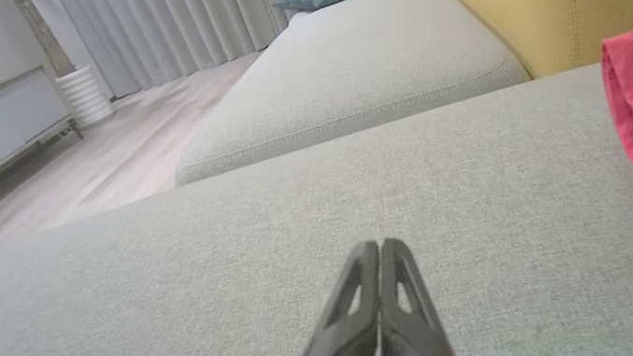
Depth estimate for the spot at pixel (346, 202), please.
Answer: About 317 millimeters.
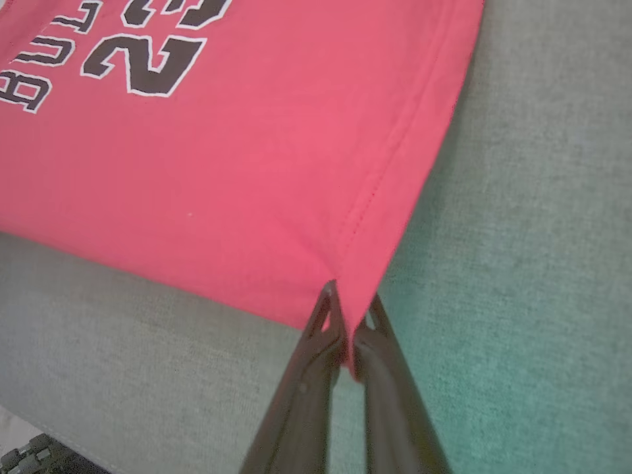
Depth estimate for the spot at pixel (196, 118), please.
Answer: About 171 millimeters.
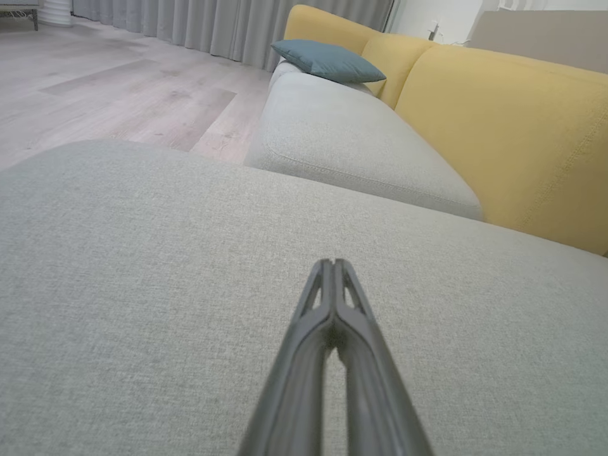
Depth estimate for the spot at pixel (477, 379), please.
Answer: About 219 millimeters.
